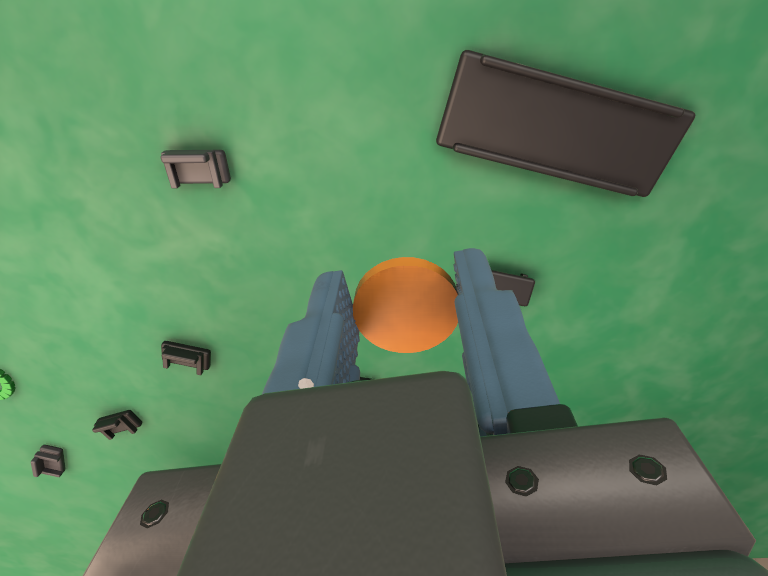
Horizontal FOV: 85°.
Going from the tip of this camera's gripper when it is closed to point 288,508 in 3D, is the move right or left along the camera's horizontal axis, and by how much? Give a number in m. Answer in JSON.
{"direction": "left", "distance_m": 0.017}

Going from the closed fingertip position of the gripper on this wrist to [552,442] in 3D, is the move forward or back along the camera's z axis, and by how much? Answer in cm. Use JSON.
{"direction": "back", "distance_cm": 9.1}

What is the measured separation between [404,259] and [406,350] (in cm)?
3.9

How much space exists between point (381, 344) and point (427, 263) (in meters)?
0.04

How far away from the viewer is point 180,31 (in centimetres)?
26.5

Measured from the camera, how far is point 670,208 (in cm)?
31.3

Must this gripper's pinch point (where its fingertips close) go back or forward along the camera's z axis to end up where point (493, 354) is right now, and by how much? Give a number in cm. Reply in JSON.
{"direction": "back", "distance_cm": 5.8}

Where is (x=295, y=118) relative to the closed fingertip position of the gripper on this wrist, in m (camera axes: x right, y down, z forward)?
(-0.069, -0.119, 0.132)

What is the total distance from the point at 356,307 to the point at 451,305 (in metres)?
0.04

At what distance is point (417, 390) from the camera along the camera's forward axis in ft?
0.17

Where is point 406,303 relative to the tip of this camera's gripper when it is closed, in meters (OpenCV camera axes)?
(0.001, 0.004, -0.004)

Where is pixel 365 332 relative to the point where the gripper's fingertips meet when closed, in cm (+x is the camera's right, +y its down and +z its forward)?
(-1.5, 1.6, 0.3)

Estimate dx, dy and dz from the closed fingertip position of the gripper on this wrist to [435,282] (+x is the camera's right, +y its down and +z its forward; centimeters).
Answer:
(1.1, -0.3, -1.0)

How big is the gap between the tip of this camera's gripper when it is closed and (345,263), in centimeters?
19.7

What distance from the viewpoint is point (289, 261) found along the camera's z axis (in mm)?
351

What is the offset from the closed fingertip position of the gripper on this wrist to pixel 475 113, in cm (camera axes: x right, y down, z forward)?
(5.3, -11.6, 11.8)

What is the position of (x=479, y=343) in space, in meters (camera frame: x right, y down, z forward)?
(0.024, 0.014, 0.105)

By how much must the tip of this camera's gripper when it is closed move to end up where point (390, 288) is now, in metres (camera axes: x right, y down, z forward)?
(-0.005, -0.001, -0.008)

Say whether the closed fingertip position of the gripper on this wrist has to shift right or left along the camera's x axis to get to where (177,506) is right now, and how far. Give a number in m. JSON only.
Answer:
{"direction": "left", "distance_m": 0.043}

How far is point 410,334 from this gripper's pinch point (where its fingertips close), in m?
0.02
